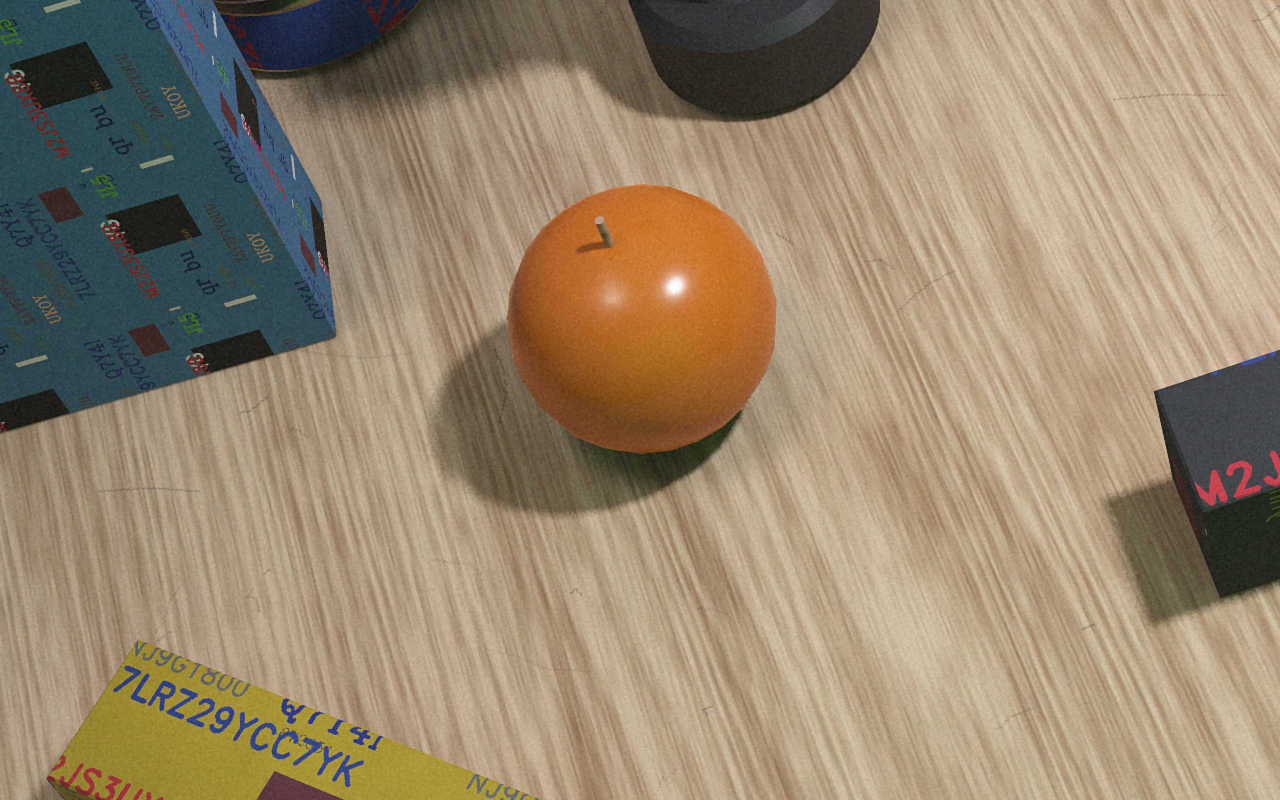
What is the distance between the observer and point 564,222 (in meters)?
0.815

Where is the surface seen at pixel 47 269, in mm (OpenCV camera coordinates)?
(-162, -36, 853)

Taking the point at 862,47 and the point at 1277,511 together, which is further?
the point at 862,47

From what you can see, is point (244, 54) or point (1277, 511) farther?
point (244, 54)

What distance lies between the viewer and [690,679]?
2.623ft

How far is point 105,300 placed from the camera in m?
0.867

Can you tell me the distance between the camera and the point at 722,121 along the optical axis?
90.5 cm

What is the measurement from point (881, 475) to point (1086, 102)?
0.132m

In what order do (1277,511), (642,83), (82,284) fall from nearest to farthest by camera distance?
1. (1277,511)
2. (82,284)
3. (642,83)

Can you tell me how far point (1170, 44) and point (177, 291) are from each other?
287 mm

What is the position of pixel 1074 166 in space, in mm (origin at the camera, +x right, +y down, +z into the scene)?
(120, -65, 862)

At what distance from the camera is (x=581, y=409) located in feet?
2.646

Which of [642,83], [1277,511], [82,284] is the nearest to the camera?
[1277,511]

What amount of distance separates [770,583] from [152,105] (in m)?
0.203

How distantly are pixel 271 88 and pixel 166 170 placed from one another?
13.5cm

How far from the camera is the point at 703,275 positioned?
798mm

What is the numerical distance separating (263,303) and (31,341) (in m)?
0.066

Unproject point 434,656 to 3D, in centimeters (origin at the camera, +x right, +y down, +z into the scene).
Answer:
(-5.4, 6.8, 82.4)

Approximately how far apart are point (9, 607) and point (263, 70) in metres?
0.192

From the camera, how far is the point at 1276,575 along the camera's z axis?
770 mm

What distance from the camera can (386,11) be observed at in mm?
948

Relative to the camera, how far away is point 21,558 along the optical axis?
2.883 feet
